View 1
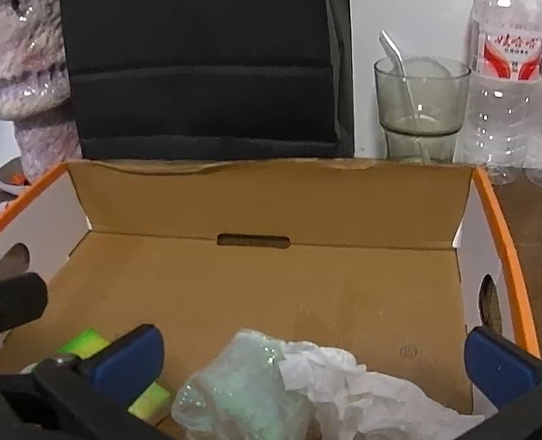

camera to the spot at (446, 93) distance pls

About 340 millimetres

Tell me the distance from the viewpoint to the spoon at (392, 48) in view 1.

About 403 millimetres

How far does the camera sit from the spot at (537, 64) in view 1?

About 321 millimetres

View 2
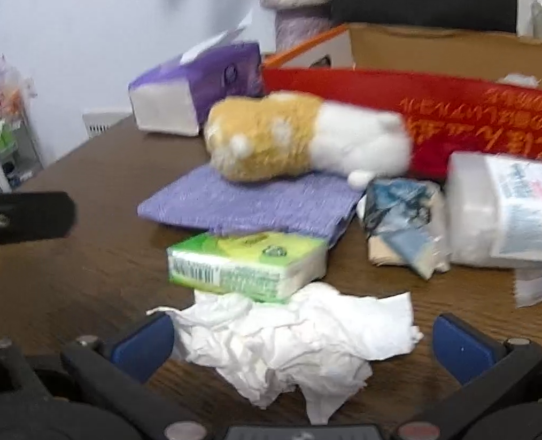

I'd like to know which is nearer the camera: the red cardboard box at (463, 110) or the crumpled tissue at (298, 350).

The crumpled tissue

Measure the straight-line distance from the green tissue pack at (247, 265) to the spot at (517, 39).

About 418 millimetres

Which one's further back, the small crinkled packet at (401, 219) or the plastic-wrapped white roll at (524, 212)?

The small crinkled packet

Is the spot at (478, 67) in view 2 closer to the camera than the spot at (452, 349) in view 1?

No

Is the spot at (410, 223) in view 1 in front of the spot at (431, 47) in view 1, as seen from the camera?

Yes

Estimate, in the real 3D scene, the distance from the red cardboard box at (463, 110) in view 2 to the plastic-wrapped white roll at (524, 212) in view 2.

About 118 millimetres

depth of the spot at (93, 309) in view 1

About 311 millimetres

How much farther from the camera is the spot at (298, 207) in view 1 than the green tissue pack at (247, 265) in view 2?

159 millimetres

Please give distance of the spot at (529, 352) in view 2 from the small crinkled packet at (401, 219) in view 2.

About 124 millimetres

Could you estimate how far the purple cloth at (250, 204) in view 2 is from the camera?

About 246 millimetres

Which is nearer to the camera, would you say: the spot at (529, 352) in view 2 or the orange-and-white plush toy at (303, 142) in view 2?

The spot at (529, 352) in view 2

